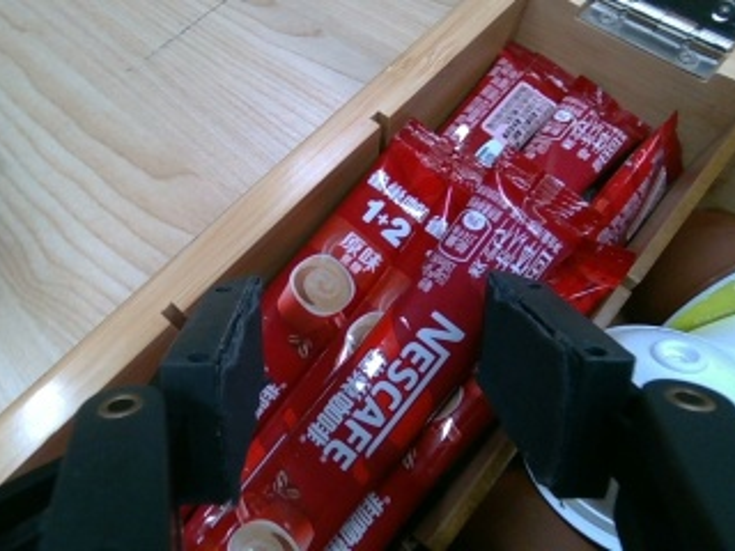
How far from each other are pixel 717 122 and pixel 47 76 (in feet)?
0.884

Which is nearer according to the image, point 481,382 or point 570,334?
point 570,334

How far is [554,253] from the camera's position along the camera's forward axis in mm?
117

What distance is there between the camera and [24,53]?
0.770 feet

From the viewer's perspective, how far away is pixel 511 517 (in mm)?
115

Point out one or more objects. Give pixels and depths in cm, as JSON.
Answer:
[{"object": "top coffee sachet", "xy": [387, 402], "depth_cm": 10.6}]

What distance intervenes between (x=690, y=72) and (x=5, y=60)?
285mm

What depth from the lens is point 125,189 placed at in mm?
203

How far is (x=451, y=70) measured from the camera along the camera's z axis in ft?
0.461

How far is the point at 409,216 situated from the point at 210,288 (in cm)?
5.2

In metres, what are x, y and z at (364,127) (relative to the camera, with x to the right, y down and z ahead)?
(-0.001, -0.037, 0.126)

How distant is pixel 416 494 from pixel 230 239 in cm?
6.9

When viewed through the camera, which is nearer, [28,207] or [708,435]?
[708,435]

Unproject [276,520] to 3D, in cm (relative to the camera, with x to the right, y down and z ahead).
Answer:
(-1.9, 5.2, 10.4)

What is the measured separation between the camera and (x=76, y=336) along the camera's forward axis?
0.176m

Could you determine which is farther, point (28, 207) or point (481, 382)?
point (28, 207)

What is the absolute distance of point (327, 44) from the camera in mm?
239

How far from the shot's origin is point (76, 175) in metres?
0.206
